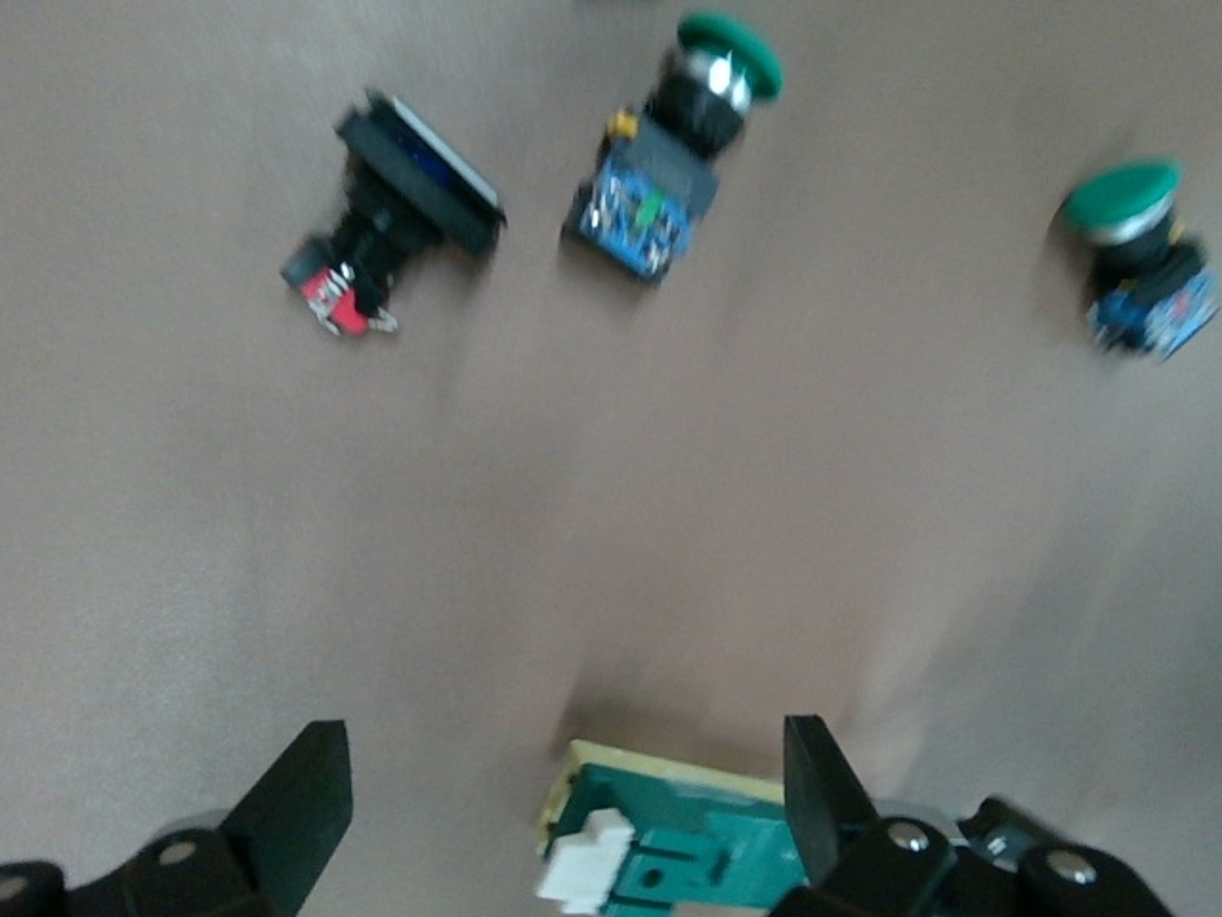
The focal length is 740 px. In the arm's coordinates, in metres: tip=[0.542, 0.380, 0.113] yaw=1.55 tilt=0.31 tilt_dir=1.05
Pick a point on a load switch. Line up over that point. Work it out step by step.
Load switch: at (669, 856)
Spot straight below the gripper: (497, 548)
Error right in the picture ~ 0.050 m
Error up in the picture ~ -0.110 m
Picture right, in the arm's axes = (cos(yaw), sin(yaw)) = (cos(1.55), sin(1.55)) = (0.021, 1.000)
Picture up, in the arm's axes = (-sin(yaw), cos(yaw)) = (-1.000, 0.021)
Move = error right * picture right + error up * picture up = 0.050 * (0.021, 1.000) + (-0.110) * (-1.000, 0.021) = (0.111, 0.048) m
Goal = tip + move = (0.542, 0.380) + (0.111, 0.048) = (0.653, 0.428) m
Distance to move = sqrt(0.111**2 + 0.048**2) = 0.121 m
Lined up before the move (within 0.02 m)? 0.121 >= 0.02, so no
